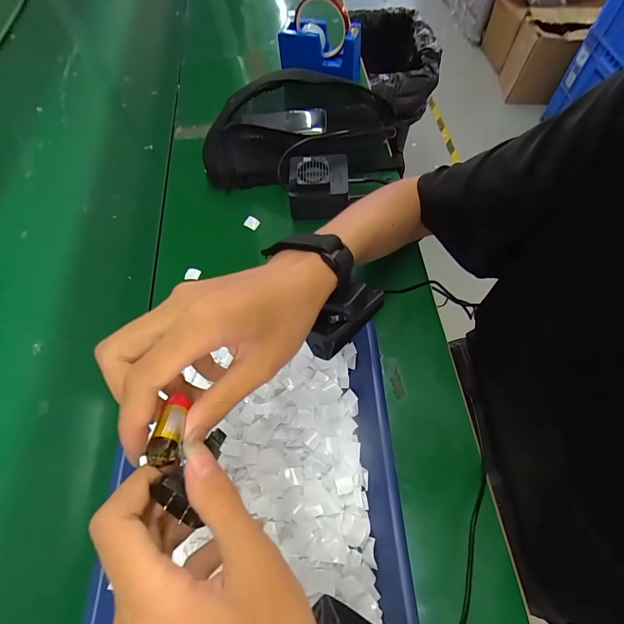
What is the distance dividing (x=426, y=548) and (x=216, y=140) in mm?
522

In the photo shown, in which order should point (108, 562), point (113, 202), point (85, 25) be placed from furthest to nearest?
point (85, 25) > point (113, 202) > point (108, 562)

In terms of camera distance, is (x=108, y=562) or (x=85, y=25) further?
(x=85, y=25)

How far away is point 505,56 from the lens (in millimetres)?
1791

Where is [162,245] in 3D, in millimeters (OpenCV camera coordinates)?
(-265, -118, 606)

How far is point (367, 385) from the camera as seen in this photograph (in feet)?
1.171

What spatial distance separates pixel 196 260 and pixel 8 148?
35.4 centimetres

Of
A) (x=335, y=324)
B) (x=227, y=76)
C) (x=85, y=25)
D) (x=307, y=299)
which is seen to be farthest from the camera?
(x=85, y=25)

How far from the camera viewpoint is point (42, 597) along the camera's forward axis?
301 millimetres

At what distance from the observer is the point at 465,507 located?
1.024 feet

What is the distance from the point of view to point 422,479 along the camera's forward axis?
0.324m

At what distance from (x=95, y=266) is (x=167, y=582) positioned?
45.2 centimetres

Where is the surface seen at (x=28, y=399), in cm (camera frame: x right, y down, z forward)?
(-31.5, 9.7, 38.0)

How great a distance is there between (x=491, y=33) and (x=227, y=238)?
2.376m

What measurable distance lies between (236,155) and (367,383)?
1.181 ft

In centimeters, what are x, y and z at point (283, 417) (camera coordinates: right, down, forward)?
(-2.8, 10.3, 33.6)

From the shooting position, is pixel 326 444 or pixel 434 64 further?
pixel 434 64

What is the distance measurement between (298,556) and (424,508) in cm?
12.0

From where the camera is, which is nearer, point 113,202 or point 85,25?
point 113,202

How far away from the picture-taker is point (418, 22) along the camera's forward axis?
3.647 feet

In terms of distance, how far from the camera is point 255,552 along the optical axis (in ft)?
0.498

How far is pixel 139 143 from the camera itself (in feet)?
1.847

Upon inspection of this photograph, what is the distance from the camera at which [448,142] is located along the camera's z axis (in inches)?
64.07
